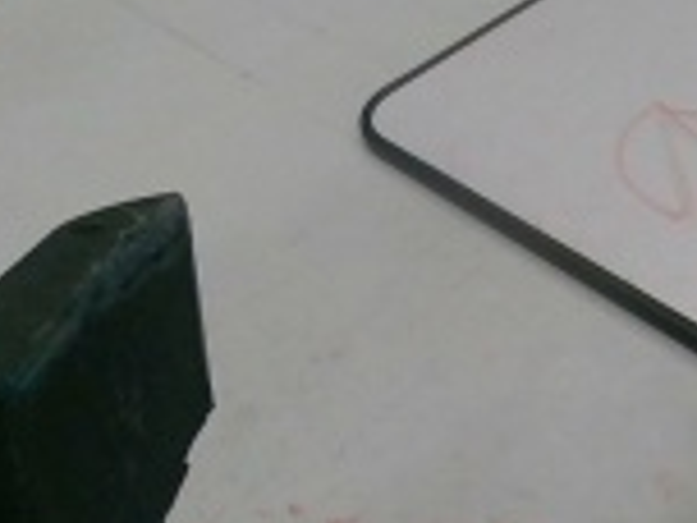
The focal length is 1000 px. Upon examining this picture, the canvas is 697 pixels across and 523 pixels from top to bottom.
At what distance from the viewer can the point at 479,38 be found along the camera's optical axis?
30.1cm

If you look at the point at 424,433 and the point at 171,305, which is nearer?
the point at 171,305

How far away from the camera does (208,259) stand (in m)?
0.26

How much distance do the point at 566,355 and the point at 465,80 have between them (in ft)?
0.36

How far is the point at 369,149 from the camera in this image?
278mm

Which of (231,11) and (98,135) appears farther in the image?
(231,11)

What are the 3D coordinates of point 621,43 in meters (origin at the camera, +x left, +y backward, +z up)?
(-0.078, -0.278, 0.062)

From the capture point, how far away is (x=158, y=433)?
100 mm

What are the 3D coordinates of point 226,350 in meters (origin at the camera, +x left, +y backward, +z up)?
(0.027, -0.234, -0.021)

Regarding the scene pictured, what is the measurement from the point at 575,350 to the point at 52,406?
142 millimetres

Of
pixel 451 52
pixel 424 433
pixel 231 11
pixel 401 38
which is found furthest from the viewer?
pixel 231 11

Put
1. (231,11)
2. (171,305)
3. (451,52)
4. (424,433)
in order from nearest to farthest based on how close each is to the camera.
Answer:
1. (171,305)
2. (424,433)
3. (451,52)
4. (231,11)

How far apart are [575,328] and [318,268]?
6.8 cm

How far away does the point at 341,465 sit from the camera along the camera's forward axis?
7.87 inches

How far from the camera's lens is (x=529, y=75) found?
278mm

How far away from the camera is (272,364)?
0.743 feet

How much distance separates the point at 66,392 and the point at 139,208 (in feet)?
0.09

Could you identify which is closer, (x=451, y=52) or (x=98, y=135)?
(x=451, y=52)

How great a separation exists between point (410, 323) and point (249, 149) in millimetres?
93

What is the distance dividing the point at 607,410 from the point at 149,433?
0.12m

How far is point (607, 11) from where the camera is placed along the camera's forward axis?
294 mm

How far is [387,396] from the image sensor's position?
0.689ft

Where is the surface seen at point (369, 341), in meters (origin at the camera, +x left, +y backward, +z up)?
(-0.005, -0.224, -0.018)
